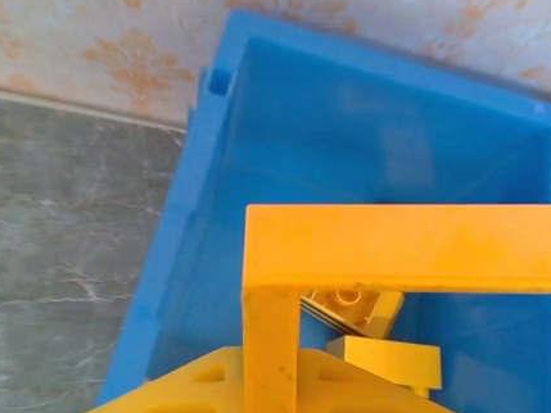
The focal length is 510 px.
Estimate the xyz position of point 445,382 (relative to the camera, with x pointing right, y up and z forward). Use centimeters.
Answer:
(7.9, -8.2, 23.8)

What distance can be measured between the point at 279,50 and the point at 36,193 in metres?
0.158

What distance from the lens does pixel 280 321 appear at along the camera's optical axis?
56 millimetres

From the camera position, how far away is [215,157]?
19.5 centimetres

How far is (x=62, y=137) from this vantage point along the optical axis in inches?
11.19

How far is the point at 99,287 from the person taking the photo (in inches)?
10.20

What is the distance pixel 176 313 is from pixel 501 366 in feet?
0.482

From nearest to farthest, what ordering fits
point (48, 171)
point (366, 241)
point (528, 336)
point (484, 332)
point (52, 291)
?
point (366, 241), point (528, 336), point (484, 332), point (52, 291), point (48, 171)

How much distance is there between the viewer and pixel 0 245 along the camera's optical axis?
0.257 m

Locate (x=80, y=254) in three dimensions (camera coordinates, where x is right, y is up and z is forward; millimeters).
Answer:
(-102, -25, 263)

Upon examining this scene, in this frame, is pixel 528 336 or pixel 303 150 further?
pixel 303 150

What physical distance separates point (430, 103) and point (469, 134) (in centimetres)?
2.6

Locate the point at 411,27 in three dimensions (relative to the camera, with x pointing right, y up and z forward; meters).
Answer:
(0.060, 0.079, 0.220)

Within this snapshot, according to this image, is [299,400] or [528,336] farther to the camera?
[528,336]

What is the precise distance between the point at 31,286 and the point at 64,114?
0.101 m

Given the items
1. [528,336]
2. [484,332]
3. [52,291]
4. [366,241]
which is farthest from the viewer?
[52,291]

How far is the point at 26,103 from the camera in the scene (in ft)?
0.943

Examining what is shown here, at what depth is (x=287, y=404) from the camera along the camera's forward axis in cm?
6.1

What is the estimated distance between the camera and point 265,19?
0.200 metres

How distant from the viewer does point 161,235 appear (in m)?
0.161

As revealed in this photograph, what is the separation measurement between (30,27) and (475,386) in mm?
269

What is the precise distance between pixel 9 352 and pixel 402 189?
215 millimetres

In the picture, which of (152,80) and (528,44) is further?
(152,80)
